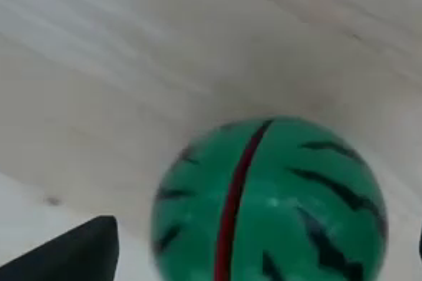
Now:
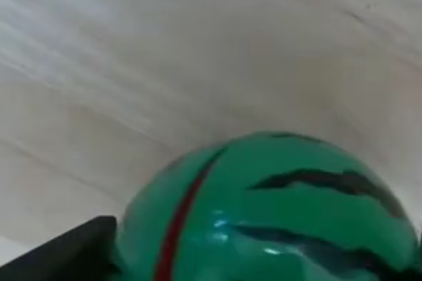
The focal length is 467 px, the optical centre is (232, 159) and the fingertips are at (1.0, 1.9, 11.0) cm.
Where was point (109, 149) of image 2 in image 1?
[152, 134]
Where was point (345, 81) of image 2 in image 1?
[342, 83]
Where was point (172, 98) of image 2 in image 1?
[202, 93]
